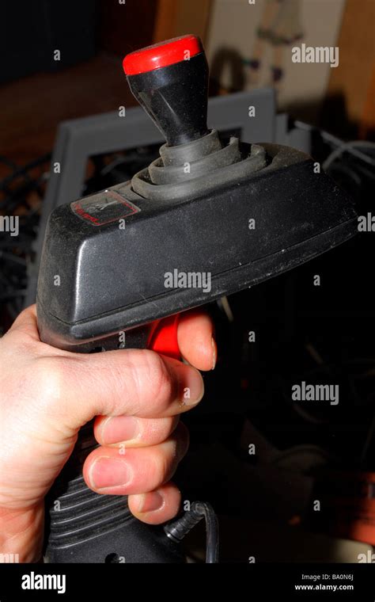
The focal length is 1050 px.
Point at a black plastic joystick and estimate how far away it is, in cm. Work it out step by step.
Position in the image: (160, 241)
Endpoints: (61, 558), (199, 43)
Size in pixels = sqrt((199 - 61)^2 + (558 - 43)^2) = 533 px
Real size: about 20.2 cm
Distance = focal length * real size / size in pixels = 1050 * 20.2 / 533 = 39.8 cm
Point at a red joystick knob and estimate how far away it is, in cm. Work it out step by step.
Position in the image: (172, 86)
Endpoints: (159, 43), (188, 142)
Size in pixels = sqrt((188 - 159)^2 + (142 - 43)^2) = 103 px
Real size: about 3.9 cm
Distance = focal length * real size / size in pixels = 1050 * 3.9 / 103 = 39.8 cm
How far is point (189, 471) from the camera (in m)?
0.58
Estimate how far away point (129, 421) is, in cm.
44.0
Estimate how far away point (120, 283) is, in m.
0.39
